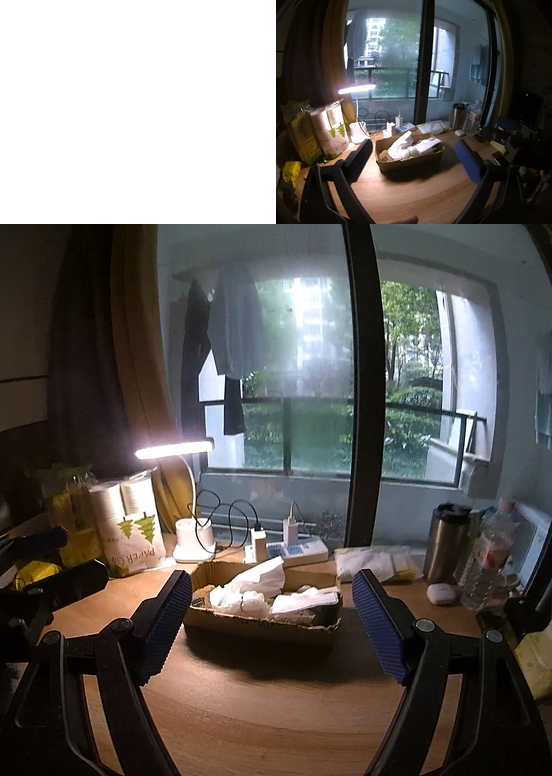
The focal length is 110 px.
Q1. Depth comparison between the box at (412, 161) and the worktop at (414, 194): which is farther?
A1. box

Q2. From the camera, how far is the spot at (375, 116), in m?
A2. 0.681

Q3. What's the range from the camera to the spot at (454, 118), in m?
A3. 0.619

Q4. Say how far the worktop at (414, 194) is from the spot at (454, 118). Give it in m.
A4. 0.493

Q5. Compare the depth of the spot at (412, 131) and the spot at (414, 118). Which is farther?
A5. spot at (414, 118)

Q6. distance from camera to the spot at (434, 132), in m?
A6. 0.586

